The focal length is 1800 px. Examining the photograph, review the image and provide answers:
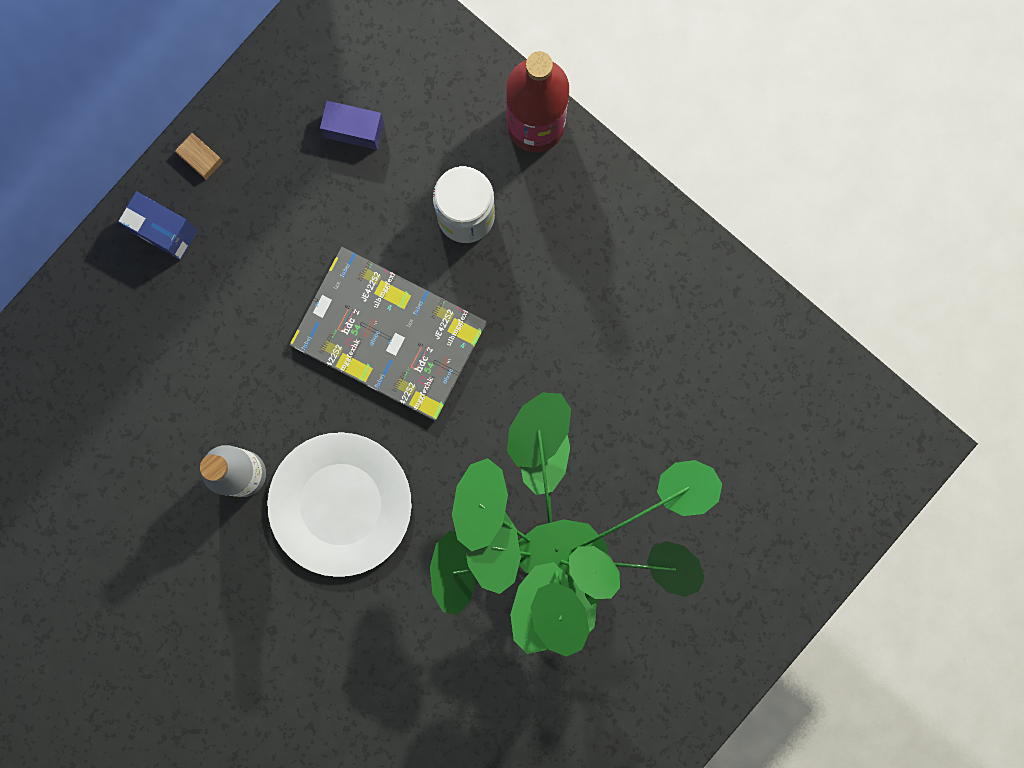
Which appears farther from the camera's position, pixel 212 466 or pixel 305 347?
pixel 305 347

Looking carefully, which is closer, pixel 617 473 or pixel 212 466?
pixel 212 466

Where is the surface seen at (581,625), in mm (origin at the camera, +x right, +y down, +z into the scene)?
(75, 262, 1956)

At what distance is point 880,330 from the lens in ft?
10.14

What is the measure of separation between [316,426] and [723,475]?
1.727 feet

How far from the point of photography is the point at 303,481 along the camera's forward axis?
90.71 inches

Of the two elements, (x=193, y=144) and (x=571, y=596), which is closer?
(x=571, y=596)

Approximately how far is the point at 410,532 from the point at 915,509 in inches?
25.48

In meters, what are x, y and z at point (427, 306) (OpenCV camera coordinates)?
(-0.108, -0.099, 2.306)

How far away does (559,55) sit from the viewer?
3.13m

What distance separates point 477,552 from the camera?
2052 millimetres

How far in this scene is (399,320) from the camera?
230.4 centimetres

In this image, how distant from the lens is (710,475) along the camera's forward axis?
193.7 cm

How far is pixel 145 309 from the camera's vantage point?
2.33 meters

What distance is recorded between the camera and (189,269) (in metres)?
2.33

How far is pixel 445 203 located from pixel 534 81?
20.4 centimetres

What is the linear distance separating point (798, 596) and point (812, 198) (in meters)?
1.02
